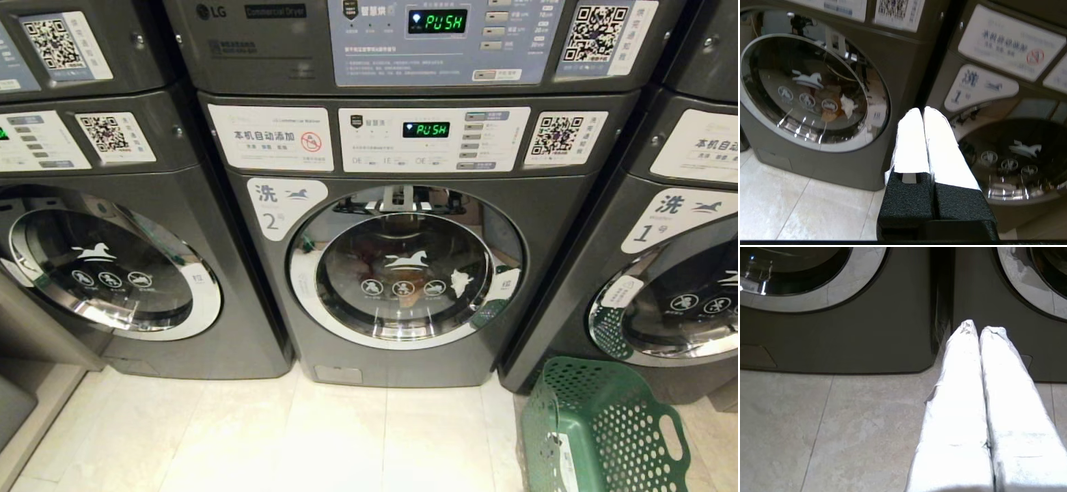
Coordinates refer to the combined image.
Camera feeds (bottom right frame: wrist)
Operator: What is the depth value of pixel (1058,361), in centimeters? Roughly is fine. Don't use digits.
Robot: Ninety-six centimetres.
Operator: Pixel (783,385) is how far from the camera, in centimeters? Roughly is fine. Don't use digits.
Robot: One hundred fourteen centimetres.
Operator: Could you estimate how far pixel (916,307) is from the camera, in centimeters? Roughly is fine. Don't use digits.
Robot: Eighty-eight centimetres.
